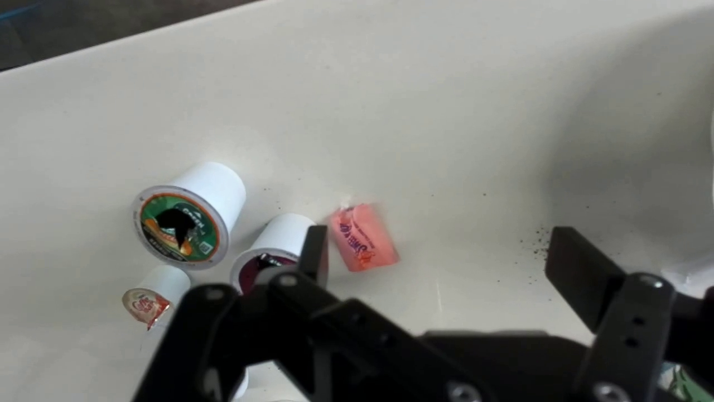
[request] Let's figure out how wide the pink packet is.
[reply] 0.032 meters
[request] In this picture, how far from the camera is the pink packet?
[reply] 0.241 meters
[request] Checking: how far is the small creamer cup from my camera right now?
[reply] 0.251 meters
